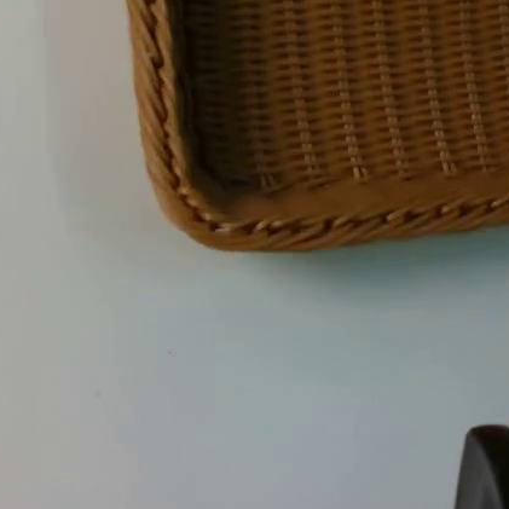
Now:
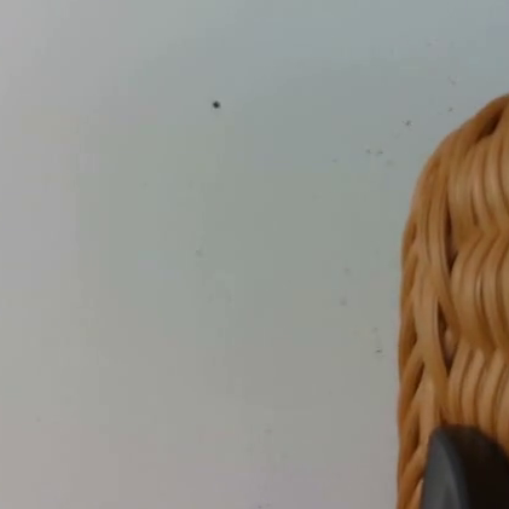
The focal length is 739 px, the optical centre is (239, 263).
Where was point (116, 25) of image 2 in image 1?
out of view
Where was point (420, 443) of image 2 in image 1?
moved
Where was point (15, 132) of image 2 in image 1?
out of view
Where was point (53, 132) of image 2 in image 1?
out of view
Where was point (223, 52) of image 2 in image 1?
out of view
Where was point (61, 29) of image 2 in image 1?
out of view
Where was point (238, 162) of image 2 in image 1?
out of view
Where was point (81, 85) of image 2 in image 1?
out of view
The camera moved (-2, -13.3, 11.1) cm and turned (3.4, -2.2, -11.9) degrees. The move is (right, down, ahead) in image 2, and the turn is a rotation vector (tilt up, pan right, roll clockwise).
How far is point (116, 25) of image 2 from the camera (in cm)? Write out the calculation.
Same point in image 1: out of view, so can't triangulate
Depth ≈ 26.3 cm
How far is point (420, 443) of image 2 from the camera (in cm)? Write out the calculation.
Same point in image 1: it moved, so can't triangulate
Depth ≈ 12.2 cm
